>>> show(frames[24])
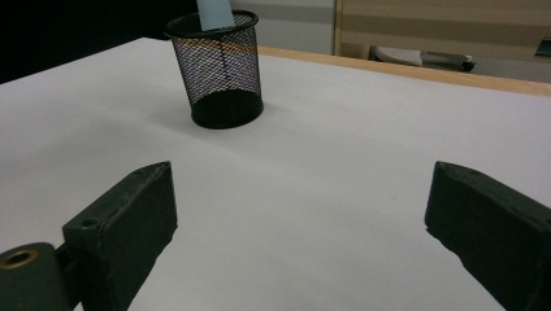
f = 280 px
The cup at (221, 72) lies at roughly 10.3 inches from the camera.
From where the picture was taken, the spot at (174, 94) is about 14.6 inches away.
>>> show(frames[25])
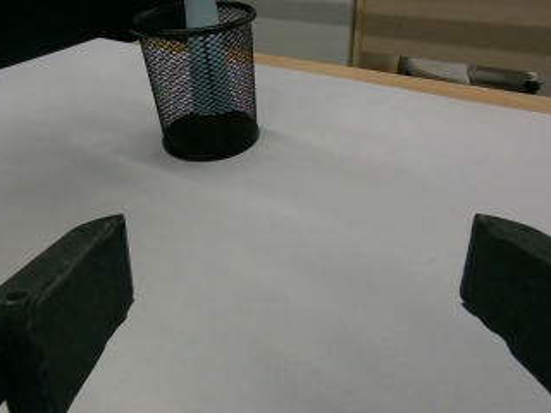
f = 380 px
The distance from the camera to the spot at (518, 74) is 69.9 inches.
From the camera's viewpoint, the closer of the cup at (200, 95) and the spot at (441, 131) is the cup at (200, 95).
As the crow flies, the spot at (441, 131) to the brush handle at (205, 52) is 7.9 inches.
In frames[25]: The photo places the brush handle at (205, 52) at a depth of 9.5 inches.
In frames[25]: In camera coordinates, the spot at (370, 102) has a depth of 14.4 inches.
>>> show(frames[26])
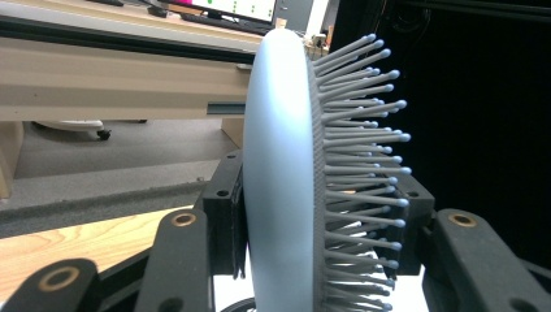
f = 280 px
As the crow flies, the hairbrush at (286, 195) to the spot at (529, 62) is 46.8 inches.
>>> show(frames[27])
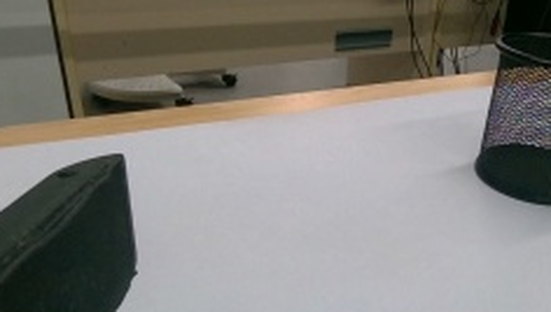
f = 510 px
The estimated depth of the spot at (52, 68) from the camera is 52.9 inches.
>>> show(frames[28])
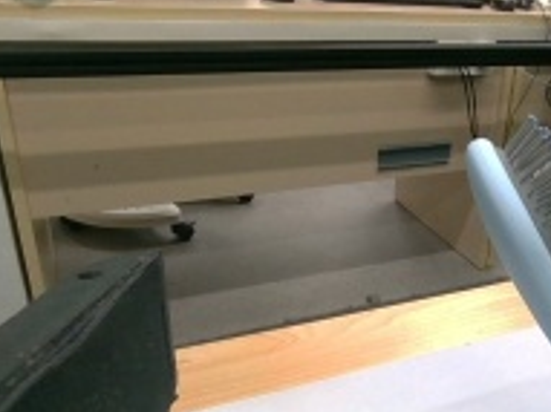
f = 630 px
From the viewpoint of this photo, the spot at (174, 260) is 74.0 inches away.
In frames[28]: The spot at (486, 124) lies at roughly 62.7 inches from the camera.
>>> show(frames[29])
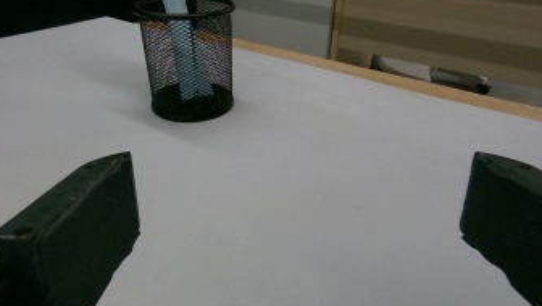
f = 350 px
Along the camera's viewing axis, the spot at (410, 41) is 53.3 inches out.
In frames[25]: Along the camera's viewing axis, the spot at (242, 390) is 6.0 inches out.
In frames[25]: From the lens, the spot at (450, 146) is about 11.6 inches away.
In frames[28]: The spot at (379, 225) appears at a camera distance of 81.7 inches.
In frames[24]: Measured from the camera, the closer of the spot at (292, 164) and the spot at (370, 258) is the spot at (370, 258).
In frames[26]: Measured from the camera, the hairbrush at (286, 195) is 2.8 inches away.
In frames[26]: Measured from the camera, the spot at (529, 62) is 35.0 inches away.
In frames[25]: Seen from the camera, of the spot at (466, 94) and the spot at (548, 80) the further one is the spot at (548, 80).
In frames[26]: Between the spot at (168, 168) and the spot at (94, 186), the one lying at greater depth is the spot at (168, 168).
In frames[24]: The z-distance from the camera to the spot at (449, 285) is 6.0 inches.
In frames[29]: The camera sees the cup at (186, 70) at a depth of 11.8 inches.
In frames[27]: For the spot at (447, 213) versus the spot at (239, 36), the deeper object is the spot at (239, 36).
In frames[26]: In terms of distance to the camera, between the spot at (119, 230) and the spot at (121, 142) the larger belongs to the spot at (121, 142).
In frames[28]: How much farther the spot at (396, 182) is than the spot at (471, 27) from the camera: 30.2 inches.
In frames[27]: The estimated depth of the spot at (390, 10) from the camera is 63.8 inches.
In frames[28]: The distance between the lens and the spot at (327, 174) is 60.9 inches.
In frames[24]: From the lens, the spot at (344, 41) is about 56.4 inches away.
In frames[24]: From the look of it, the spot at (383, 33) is 51.8 inches from the camera.
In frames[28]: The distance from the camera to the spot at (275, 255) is 75.0 inches.
